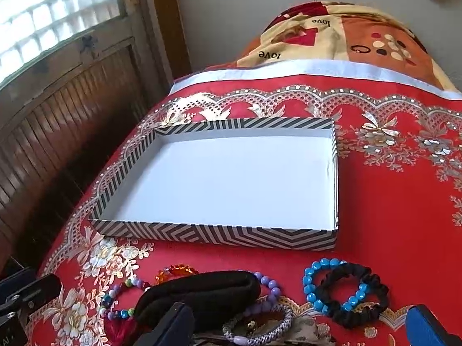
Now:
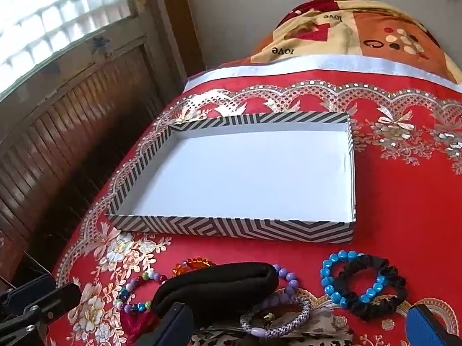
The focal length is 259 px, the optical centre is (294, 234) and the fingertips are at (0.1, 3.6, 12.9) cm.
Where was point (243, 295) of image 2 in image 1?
[227, 302]
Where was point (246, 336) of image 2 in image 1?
[229, 344]
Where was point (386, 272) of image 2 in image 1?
[369, 280]
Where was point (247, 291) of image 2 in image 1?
[230, 299]
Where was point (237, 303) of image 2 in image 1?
[220, 311]
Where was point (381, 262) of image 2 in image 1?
[363, 270]
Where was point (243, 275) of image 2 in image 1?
[226, 284]
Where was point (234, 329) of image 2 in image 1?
[217, 337]
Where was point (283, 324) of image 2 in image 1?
[265, 332]
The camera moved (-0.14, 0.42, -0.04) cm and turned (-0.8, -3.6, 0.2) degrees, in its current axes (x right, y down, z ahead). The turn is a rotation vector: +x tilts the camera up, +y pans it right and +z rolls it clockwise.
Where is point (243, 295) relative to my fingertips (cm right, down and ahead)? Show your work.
Same point in image 1: (227, 302)
Lens distortion: small
Corrected for the turn = (227, 302) rotated by (0.8, 3.6, -0.2) degrees = (245, 297)
Disparity in x = 245 - 243 = 2 px, too small to triangulate
Depth ~ 19.4 cm
Right of the camera ~ -4.0 cm
Down from the camera ~ 4.7 cm
From the fingertips = (right, down, depth) - fingertips = (-4.0, 4.7, 19.4) - (0.1, 3.6, 12.9) = (-4.1, 1.1, 6.5) cm
Between the fingers? no
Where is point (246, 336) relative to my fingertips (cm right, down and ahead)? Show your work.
Same point in image 1: (229, 344)
Lens distortion: too large to triangulate
Depth ~ 19.9 cm
Right of the camera ~ -4.0 cm
Down from the camera ~ 8.4 cm
From the fingertips = (right, down, depth) - fingertips = (-4.0, 8.4, 19.9) - (0.1, 3.6, 12.9) = (-4.1, 4.8, 7.0) cm
Between the fingers? no
